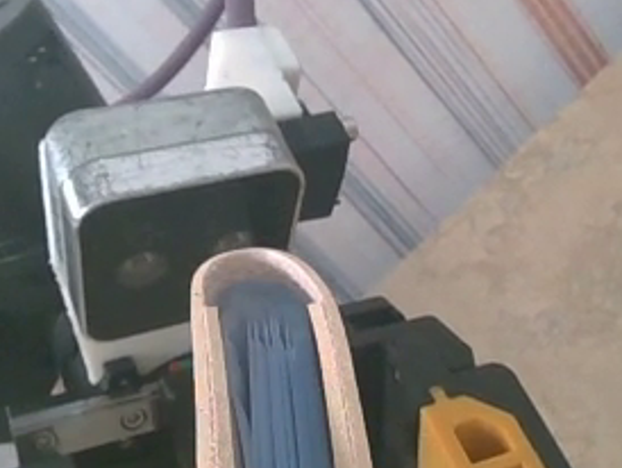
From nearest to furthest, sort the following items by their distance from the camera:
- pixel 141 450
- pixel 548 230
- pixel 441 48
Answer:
pixel 141 450
pixel 548 230
pixel 441 48

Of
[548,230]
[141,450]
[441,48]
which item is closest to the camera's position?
[141,450]

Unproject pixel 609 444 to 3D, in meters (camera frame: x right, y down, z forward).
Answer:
(0.156, 0.110, 0.460)

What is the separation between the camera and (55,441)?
0.192 m

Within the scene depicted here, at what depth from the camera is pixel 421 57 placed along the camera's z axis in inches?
30.23

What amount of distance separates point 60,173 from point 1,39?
0.276 ft

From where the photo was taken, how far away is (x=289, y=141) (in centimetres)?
16.4

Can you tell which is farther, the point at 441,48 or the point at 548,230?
the point at 441,48

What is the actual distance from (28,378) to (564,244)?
0.421 meters

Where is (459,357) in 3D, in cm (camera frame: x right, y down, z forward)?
(3.4, 2.9, 20.5)

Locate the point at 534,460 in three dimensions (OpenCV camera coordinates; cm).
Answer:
(4.7, 4.7, 18.3)

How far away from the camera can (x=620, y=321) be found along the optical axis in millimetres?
520

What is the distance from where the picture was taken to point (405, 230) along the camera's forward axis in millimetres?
812

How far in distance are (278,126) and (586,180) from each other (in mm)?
524

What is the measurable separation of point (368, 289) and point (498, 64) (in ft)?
0.748

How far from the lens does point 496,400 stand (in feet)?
0.646

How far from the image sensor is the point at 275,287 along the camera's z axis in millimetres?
101

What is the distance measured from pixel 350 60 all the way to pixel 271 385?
26.95 inches

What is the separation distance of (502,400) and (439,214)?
2.049 ft

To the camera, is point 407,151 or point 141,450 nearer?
point 141,450

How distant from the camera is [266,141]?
15.8 centimetres

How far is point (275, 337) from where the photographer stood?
0.309ft

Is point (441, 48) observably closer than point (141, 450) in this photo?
No
